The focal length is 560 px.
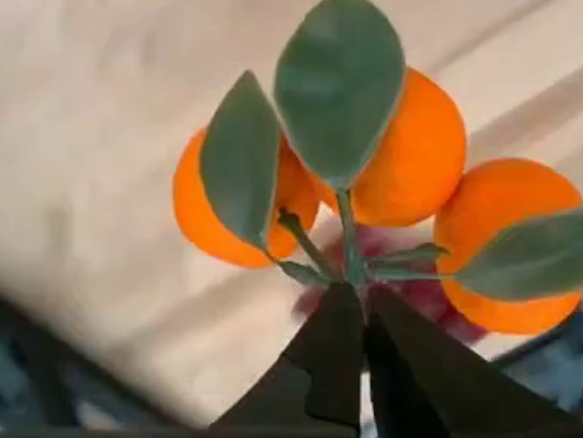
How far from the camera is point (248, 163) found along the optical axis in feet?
0.464

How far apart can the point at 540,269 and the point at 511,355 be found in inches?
12.44

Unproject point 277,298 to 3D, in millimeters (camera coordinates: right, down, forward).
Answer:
(-8, 48, 337)

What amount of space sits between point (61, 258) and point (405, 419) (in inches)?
10.36

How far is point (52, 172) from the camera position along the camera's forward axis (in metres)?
0.269

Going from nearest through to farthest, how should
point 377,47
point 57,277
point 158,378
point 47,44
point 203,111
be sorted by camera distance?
point 377,47 → point 47,44 → point 203,111 → point 57,277 → point 158,378

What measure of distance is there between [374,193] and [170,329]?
0.240 metres

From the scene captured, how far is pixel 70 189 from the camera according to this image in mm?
276

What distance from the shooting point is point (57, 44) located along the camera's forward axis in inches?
9.25

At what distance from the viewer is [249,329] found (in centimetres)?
34.9

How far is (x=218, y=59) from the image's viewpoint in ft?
0.813

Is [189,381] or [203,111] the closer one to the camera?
[203,111]

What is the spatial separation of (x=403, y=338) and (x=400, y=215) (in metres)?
0.062

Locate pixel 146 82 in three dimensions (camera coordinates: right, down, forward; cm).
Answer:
(-6.4, -6.1, 24.9)

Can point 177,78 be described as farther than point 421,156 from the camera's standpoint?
Yes

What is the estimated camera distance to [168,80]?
25.1 centimetres

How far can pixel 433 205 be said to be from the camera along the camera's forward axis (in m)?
0.139

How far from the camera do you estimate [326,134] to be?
120 millimetres

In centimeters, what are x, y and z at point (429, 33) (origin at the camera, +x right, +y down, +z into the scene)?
(6.4, -8.5, 25.4)

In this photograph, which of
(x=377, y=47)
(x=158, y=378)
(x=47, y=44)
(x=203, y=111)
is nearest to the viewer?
(x=377, y=47)

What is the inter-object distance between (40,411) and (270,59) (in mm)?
210

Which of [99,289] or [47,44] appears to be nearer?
[47,44]

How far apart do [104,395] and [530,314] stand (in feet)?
0.923
